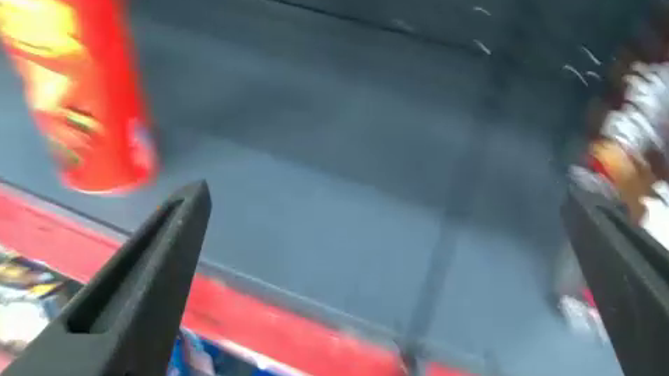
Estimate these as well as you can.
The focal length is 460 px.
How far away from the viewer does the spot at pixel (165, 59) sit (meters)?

0.477 m

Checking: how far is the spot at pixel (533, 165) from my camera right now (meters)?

0.397 m

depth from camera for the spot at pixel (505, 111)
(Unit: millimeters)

437 mm

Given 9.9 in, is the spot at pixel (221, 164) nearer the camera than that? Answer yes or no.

no

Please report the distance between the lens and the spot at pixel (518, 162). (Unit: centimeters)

39.9 cm

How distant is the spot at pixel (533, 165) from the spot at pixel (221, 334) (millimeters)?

293 mm

